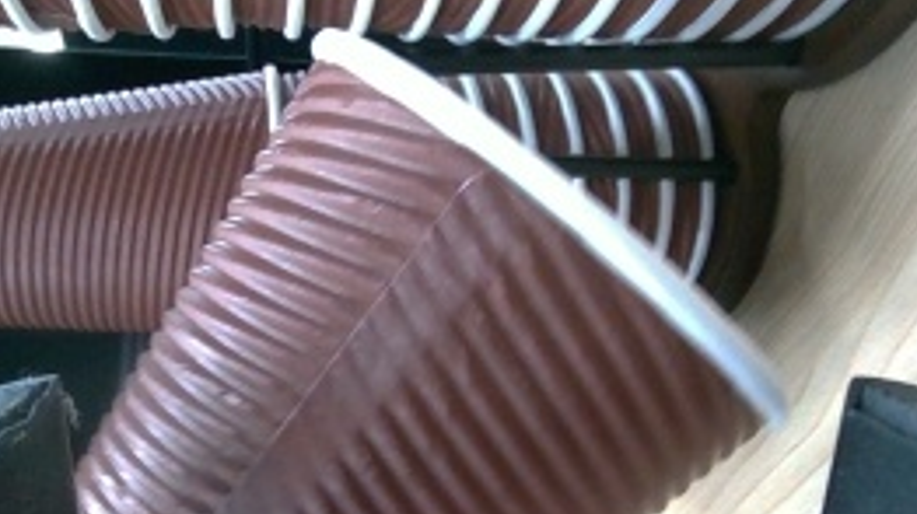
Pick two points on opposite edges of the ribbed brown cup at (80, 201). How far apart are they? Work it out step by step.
Physical size ≈ 6.6 cm
Endpoints: (67, 103), (99, 328)
Size in pixels = sqrt((99 - 67)^2 + (328 - 103)^2) = 227 px
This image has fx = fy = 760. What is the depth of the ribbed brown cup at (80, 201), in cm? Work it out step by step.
Distance from the camera = focal length * physical size / size in pixels = 760 * 6.6 / 227 = 22.1 cm
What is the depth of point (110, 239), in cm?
21.3
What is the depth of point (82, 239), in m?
0.213
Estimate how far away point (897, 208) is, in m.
0.180
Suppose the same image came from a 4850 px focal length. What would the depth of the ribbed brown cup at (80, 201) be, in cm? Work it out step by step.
Distance from the camera = focal length * physical size / size in pixels = 4850 * 6.6 / 227 = 141.0 cm
